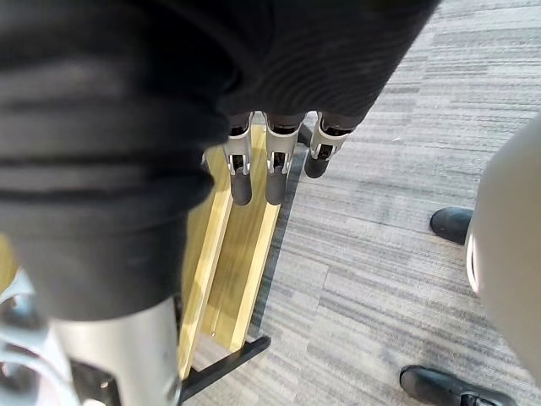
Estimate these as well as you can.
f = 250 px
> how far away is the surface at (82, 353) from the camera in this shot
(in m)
The depth is 0.054 metres.
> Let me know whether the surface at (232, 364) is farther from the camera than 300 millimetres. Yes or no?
yes
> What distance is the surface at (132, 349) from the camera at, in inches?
The surface at (132, 349) sits about 2.2 inches away.
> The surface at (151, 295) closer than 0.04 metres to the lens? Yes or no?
no
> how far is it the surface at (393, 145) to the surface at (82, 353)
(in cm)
They're about 62.3 centimetres apart.
